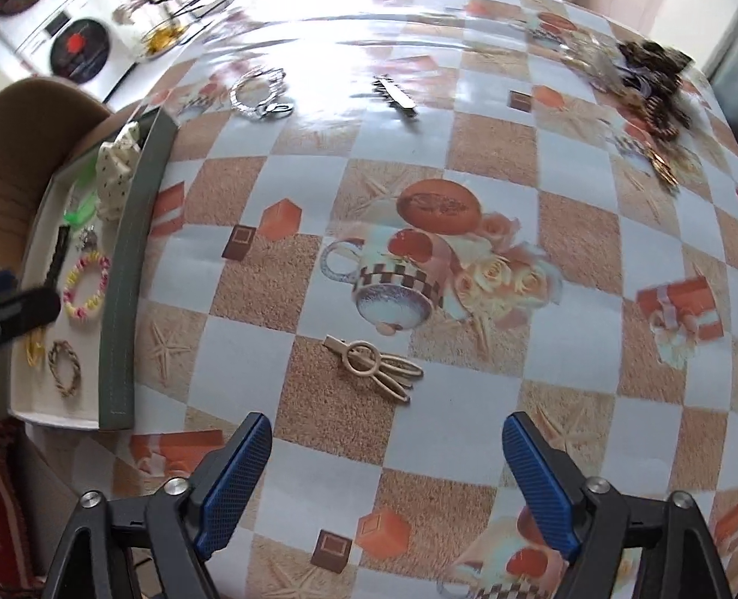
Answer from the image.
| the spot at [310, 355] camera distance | 7.5 inches. |
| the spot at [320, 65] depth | 10.6 inches. |
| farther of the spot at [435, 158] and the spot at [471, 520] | The spot at [435, 158]. |
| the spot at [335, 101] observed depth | 9.8 inches. |
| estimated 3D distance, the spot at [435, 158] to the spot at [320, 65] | 6.7 inches. |
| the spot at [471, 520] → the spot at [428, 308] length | 4.9 inches. |
